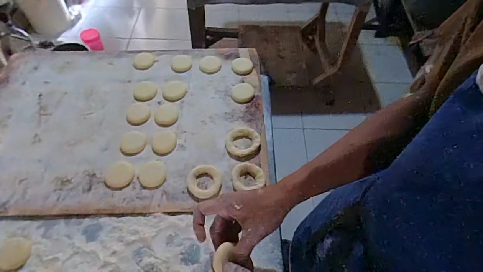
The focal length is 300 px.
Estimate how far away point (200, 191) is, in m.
0.54
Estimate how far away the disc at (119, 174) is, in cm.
55.3
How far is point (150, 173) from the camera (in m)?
0.55
